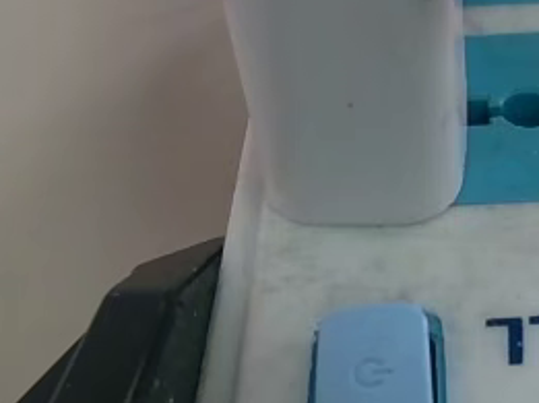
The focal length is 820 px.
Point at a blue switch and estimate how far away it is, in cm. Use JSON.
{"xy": [372, 391], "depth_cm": 7.5}
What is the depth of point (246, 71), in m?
0.085
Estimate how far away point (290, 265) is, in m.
0.090
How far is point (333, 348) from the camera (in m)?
0.079
